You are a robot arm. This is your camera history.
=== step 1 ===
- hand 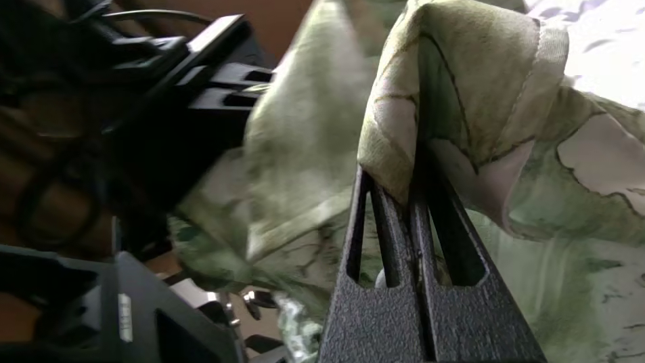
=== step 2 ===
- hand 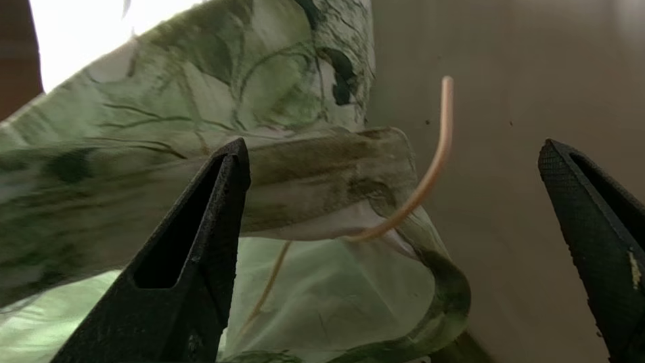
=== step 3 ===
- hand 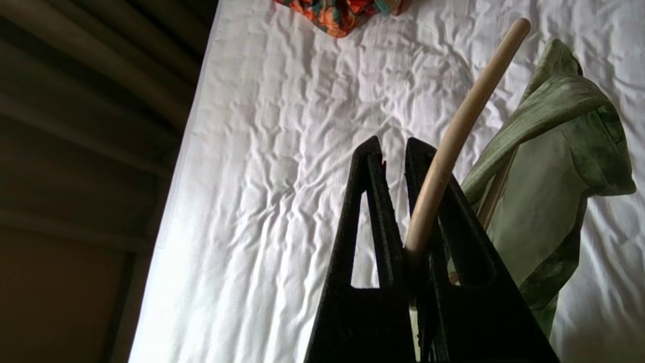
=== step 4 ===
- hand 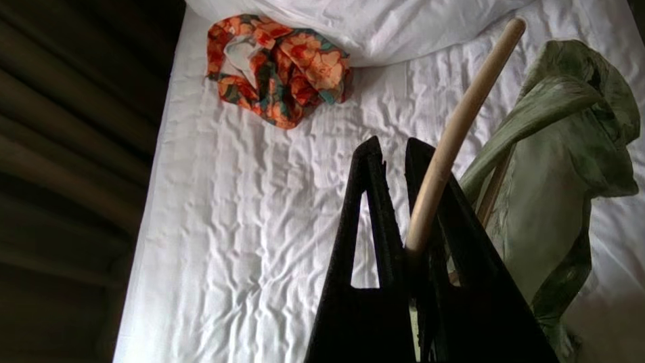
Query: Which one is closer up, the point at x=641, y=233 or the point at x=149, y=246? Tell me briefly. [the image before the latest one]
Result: The point at x=641, y=233 is nearer.
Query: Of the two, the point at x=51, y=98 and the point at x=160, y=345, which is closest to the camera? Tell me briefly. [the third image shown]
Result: Closer: the point at x=160, y=345
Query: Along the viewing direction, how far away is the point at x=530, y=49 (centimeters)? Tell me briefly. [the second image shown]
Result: I'd estimate 25.7 cm.
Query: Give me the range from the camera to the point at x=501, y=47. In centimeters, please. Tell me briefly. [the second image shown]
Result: Its depth is about 26.8 cm.
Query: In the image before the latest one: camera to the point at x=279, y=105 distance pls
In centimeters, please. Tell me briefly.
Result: About 101.6 cm from the camera.
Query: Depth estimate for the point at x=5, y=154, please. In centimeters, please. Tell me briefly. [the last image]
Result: Close to 143.6 cm.
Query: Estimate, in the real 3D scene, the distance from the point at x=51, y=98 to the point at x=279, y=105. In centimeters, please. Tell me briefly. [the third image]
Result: roughly 106.9 cm
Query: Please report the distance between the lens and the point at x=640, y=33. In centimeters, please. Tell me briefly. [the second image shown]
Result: Looks like 21.7 cm.
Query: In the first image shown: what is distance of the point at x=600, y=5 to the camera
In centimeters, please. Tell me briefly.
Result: Roughly 53.5 cm from the viewpoint.
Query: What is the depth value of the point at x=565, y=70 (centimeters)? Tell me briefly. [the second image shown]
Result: 24.7 cm or so.
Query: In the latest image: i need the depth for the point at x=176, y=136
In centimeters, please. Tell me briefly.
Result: I'd say 118.1 cm.
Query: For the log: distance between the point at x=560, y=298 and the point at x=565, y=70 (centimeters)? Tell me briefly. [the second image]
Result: ~15.1 cm
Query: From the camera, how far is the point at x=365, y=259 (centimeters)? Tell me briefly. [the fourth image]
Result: The depth is 82.3 cm.
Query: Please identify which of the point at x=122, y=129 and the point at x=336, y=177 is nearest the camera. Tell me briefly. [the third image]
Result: The point at x=336, y=177, I think.
